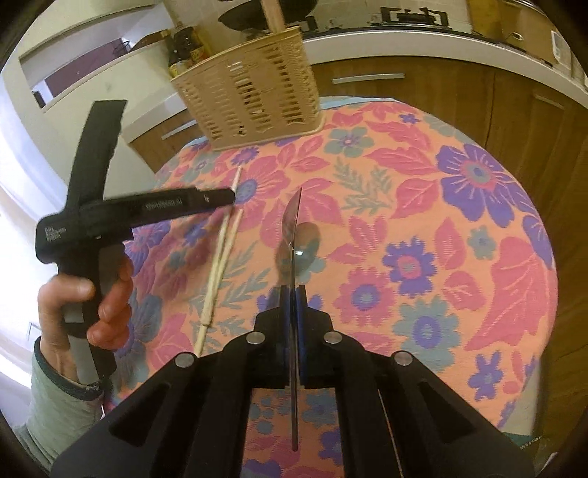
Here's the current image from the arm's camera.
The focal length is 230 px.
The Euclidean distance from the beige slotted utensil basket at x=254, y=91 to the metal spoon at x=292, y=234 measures 19.0 cm.
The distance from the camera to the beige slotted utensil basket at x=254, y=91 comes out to 23.2 cm.
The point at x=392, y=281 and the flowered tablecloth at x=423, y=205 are 7.5 cm apart.
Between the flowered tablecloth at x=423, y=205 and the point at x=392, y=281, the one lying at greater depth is the flowered tablecloth at x=423, y=205.
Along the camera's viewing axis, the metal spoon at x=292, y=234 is 18.5 cm out.
